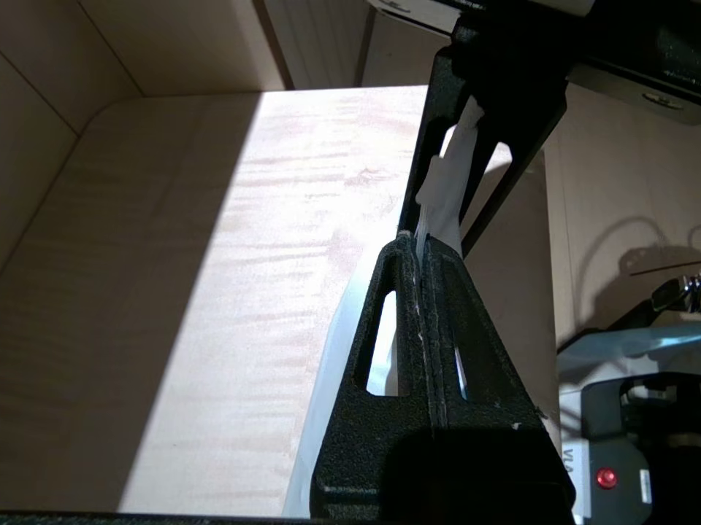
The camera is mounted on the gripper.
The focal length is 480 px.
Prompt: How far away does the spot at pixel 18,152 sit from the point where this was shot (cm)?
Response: 34.2 cm

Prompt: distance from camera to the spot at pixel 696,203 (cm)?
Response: 105.2 cm

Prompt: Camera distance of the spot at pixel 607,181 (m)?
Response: 1.118 m

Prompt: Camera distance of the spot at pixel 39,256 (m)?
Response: 0.333 m

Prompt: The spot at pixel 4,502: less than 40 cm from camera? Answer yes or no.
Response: yes

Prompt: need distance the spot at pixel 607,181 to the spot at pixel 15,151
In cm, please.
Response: 116.4 cm

